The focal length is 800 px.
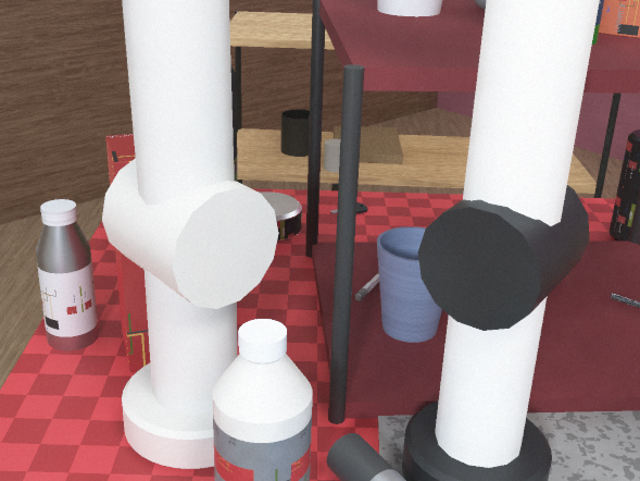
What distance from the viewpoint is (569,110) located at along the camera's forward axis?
1.483ft

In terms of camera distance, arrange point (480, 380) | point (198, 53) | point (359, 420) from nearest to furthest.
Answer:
point (198, 53)
point (480, 380)
point (359, 420)

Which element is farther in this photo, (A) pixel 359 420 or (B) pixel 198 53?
(A) pixel 359 420

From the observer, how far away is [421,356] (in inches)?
28.15

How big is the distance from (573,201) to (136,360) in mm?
396

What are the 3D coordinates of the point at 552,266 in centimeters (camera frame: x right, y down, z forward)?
(13.8, 1.5, 47.7)

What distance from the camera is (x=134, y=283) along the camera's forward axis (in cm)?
66.9

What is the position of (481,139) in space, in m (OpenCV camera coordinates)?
(0.095, -0.059, 0.471)

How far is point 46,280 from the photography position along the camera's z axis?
2.308 ft

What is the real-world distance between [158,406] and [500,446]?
25.4 cm

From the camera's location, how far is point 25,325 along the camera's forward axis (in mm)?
2245

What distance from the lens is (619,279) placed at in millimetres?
862

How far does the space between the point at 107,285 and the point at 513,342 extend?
18.99 inches

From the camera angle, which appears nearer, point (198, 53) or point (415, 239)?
point (198, 53)

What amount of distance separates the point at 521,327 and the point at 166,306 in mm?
242

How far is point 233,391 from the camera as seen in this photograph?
494 millimetres

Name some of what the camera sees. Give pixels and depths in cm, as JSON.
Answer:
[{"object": "can", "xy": [632, 186], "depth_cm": 94.7}, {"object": "bottle", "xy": [66, 279], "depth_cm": 70.1}]

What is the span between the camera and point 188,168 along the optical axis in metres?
0.516
